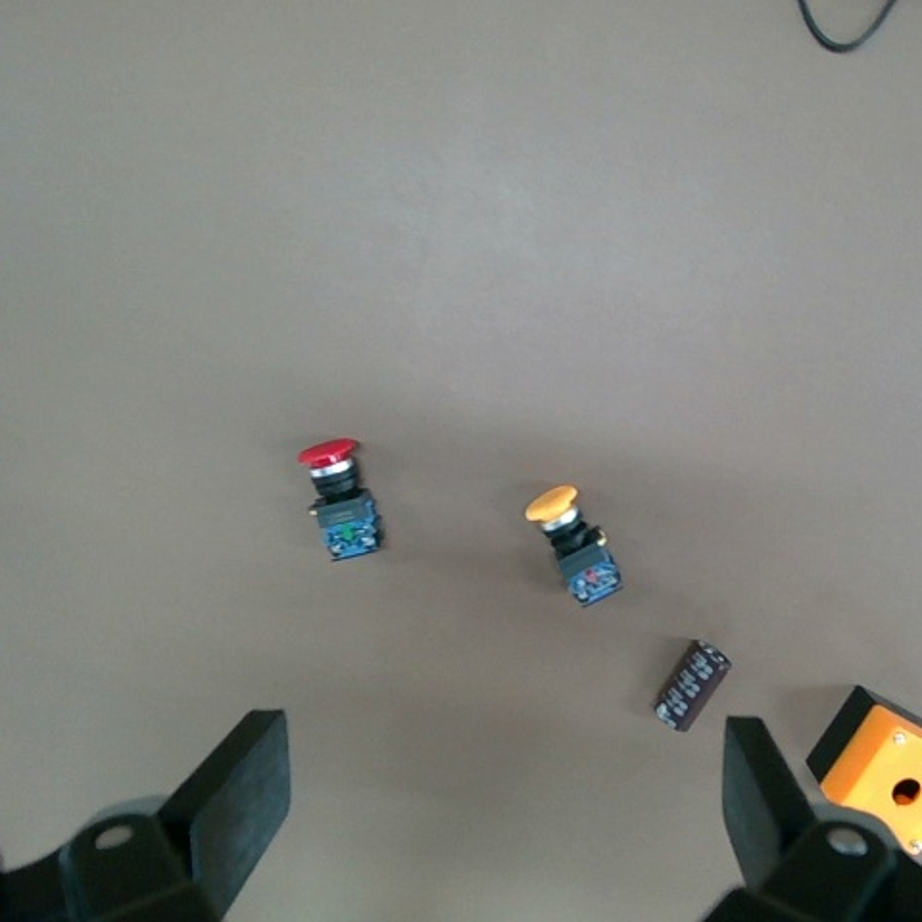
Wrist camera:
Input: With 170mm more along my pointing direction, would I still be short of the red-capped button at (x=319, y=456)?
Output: Yes.
